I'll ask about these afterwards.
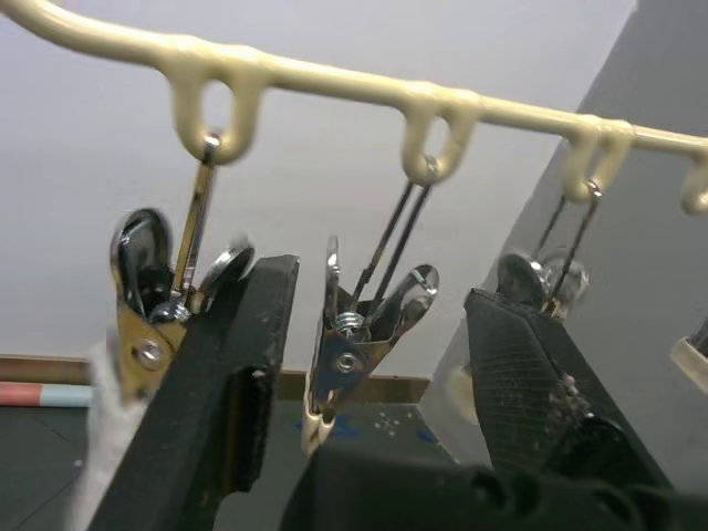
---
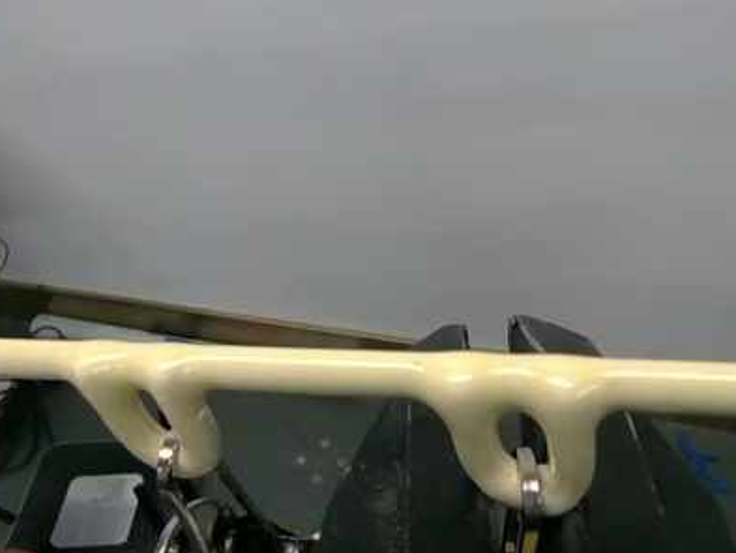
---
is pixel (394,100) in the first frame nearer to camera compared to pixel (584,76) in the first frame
yes

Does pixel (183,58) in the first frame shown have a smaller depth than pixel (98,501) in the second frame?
yes

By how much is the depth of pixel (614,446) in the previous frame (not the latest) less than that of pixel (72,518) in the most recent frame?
911 mm

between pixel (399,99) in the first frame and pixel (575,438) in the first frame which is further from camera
pixel (399,99) in the first frame

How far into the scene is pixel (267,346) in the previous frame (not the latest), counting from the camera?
70 mm

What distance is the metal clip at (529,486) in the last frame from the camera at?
66 mm

